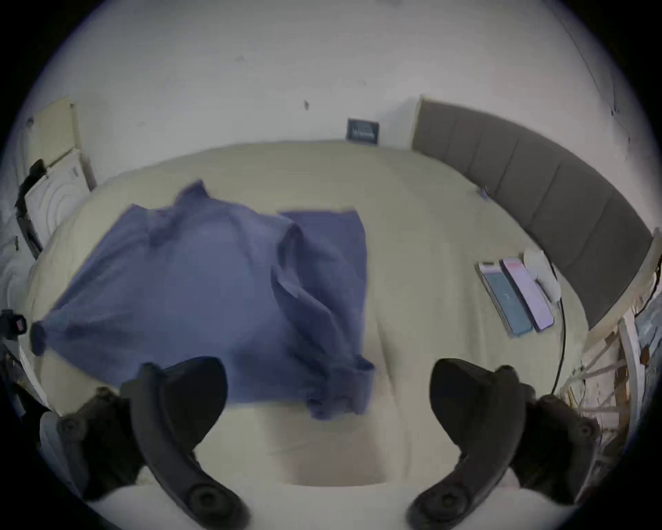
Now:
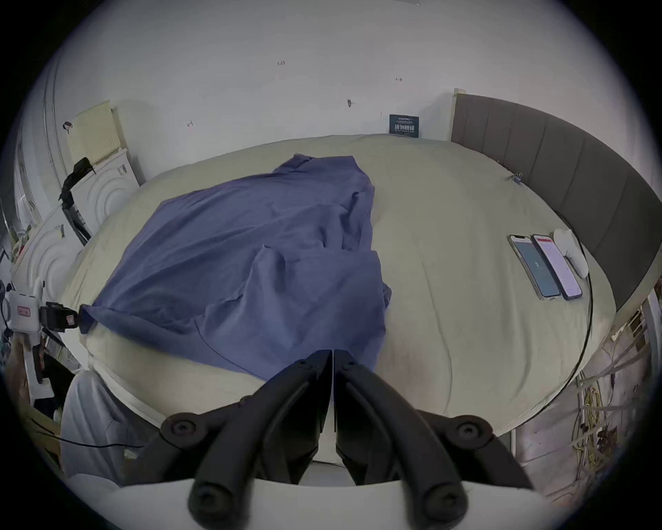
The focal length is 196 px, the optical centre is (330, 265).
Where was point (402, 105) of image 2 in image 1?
[362, 110]
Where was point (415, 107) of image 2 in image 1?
[376, 112]
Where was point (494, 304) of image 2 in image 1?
[460, 351]
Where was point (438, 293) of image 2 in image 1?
[398, 349]
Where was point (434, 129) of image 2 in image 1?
[395, 135]
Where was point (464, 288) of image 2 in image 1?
[428, 338]
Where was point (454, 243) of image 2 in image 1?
[416, 280]
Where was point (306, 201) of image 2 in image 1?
[243, 229]
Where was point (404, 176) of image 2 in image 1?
[360, 192]
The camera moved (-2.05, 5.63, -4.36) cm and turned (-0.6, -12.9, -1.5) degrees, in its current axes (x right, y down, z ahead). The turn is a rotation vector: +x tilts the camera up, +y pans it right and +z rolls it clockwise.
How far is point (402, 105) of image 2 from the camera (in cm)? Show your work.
Same point in image 1: (362, 110)
Lens distortion: too large to triangulate
Depth by eye: about 78.7 cm
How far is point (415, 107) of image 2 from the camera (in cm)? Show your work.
Same point in image 1: (376, 112)
Lens distortion: too large to triangulate
Depth by eye: about 78.4 cm
